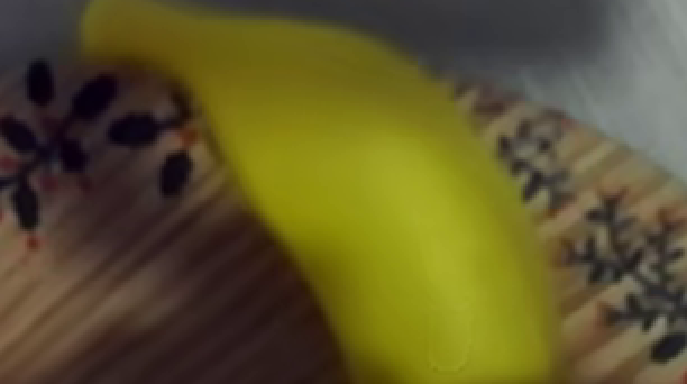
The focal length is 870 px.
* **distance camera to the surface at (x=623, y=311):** 15.9 cm
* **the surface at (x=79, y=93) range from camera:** 15.6 cm
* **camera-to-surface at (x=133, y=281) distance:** 16.2 cm
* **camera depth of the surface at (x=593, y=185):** 15.5 cm
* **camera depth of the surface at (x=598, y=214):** 15.6 cm
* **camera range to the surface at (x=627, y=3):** 17.1 cm
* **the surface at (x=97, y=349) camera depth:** 16.4 cm
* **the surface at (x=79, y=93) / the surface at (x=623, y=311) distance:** 11.0 cm
